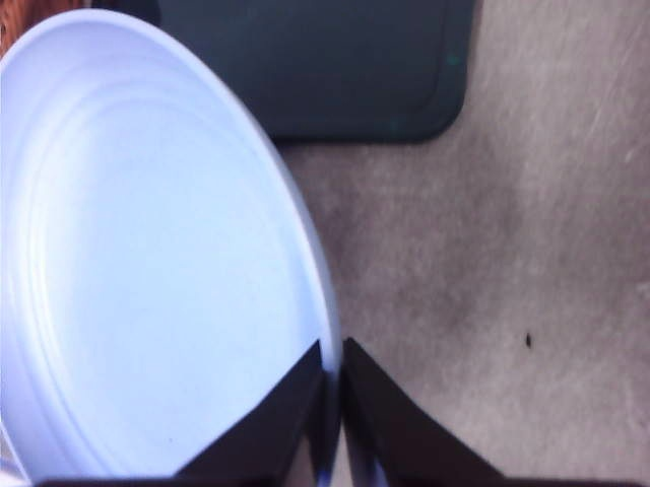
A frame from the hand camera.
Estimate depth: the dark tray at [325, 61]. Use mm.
249 mm
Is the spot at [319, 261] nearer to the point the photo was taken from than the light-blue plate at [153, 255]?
yes
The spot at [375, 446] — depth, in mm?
73 mm
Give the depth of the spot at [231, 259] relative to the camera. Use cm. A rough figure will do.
15 cm
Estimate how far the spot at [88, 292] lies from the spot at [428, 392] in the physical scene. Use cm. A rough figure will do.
15 cm
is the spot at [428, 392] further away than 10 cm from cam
yes
